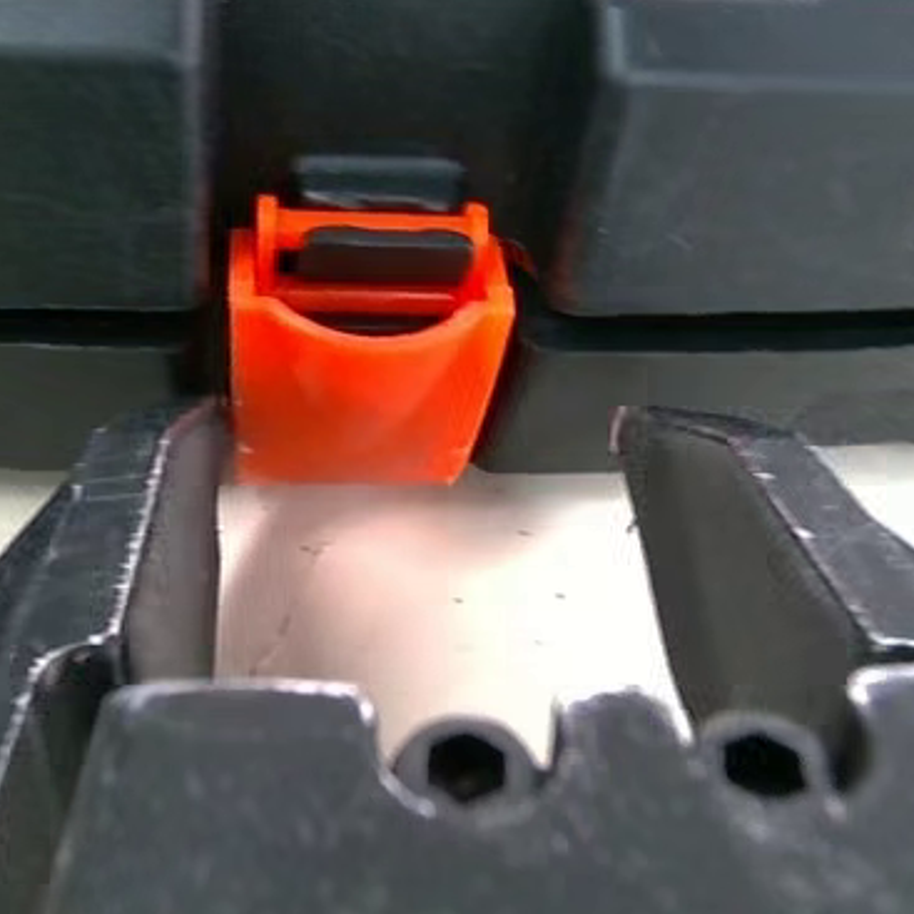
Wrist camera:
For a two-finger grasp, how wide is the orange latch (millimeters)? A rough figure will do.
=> Just about 26 mm.
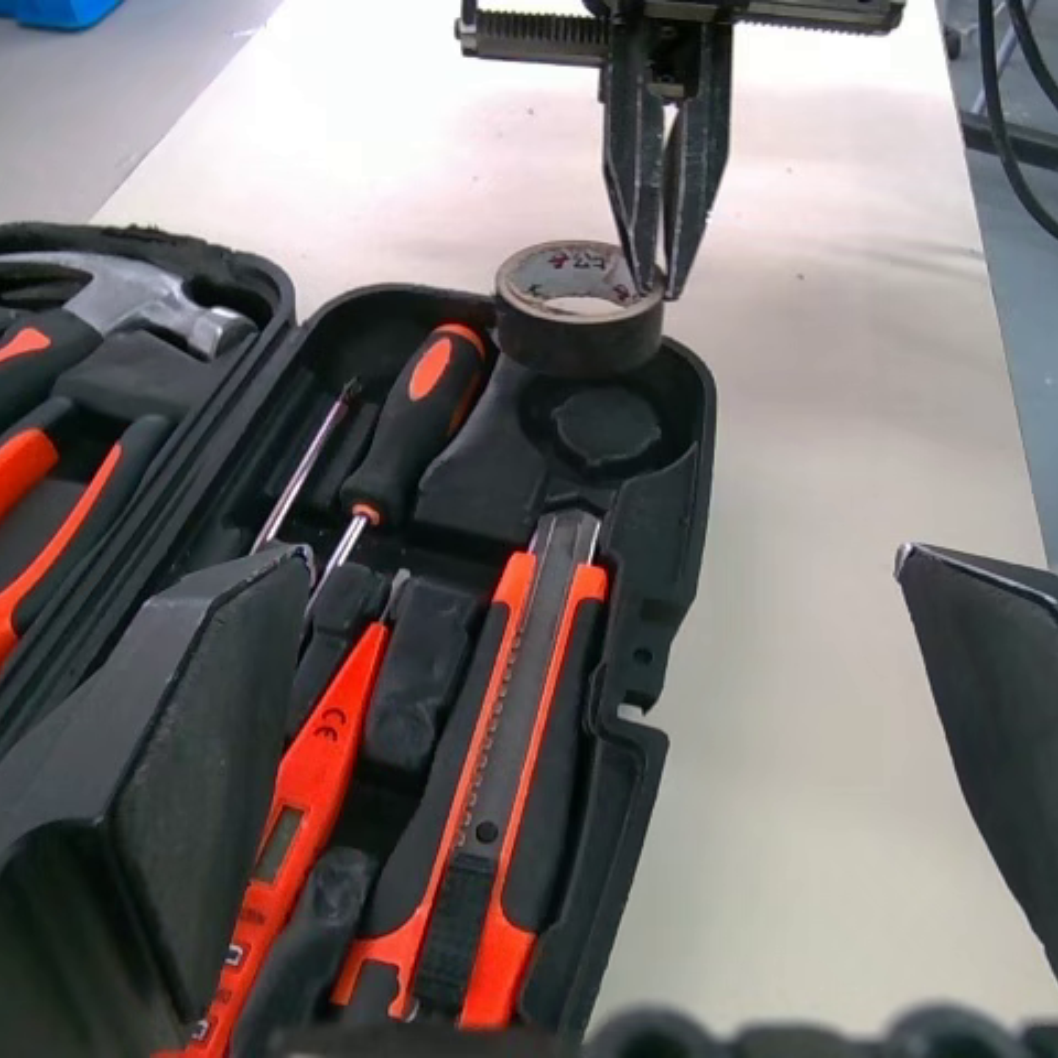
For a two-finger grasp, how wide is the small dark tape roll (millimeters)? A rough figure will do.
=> Just about 50 mm.
